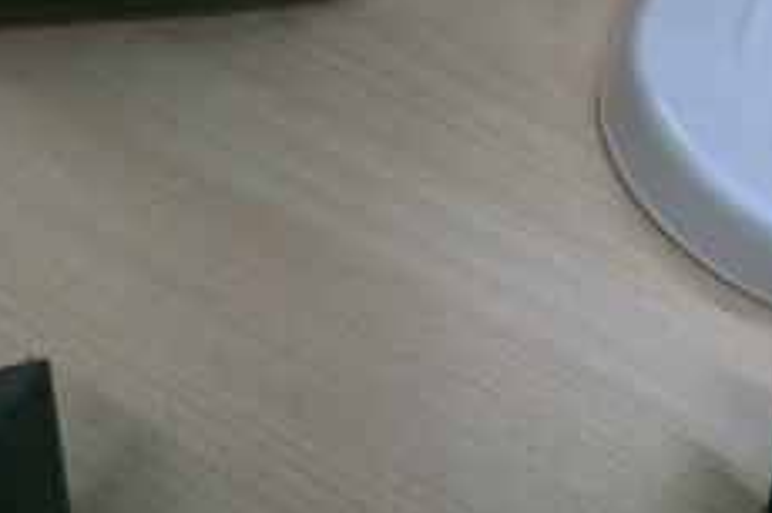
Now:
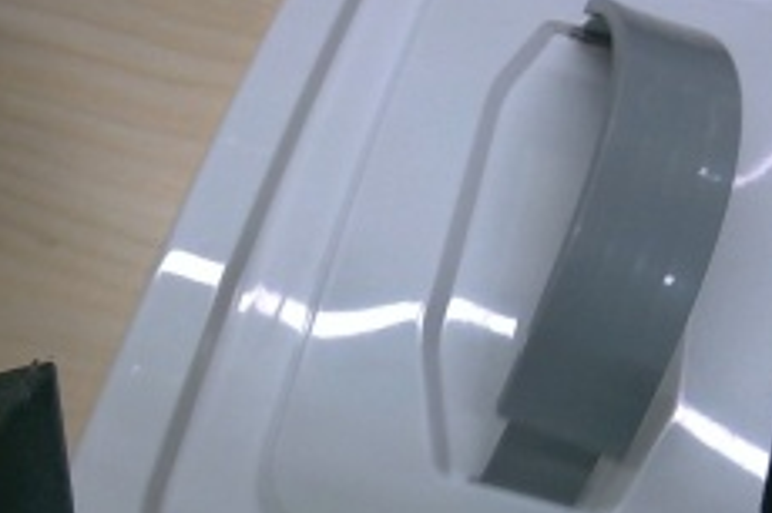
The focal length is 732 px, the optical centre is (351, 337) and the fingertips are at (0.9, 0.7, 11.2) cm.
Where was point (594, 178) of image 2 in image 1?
out of view
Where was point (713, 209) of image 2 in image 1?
out of view
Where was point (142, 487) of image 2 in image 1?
[732, 15]
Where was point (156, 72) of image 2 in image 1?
out of view
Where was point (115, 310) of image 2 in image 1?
out of view
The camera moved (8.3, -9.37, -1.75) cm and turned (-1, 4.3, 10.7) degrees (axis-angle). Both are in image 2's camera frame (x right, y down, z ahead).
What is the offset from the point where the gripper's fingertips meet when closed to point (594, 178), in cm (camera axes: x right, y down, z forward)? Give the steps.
Match in image 1: out of view, so can't triangulate
Estimated depth ≈ 12.7 cm
Right of the camera = (x − centre x) × depth ÷ focal length = (594 − 351) × 12.7 ÷ 732 = 4.2 cm
Down from the camera = (y − centre y) × depth ÷ focal length = (178 − 337) × 12.7 ÷ 732 = -2.8 cm
From the fingertips = (right, down, depth) − fingertips = (4.2, -2.8, 12.7) − (0.9, 0.7, 11.2) = (3.3, -3.5, 1.5) cm
Is that point where the fingertips would close? no
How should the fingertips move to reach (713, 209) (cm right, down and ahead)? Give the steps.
Match in image 1: out of view, so can't triangulate
Estimated depth ≈ 12.5 cm
Right of the camera = (x − centre x) × depth ÷ focal length = (713 − 351) × 12.5 ÷ 732 = 6.2 cm
Down from the camera = (y − centre y) × depth ÷ focal length = (209 − 337) × 12.5 ÷ 732 = -2.2 cm
From the fingertips = (right, down, depth) − fingertips = (6.2, -2.2, 12.5) − (0.9, 0.7, 11.2) = (5.3, -2.9, 1.3) cm
Is that point where the fingertips would close? no
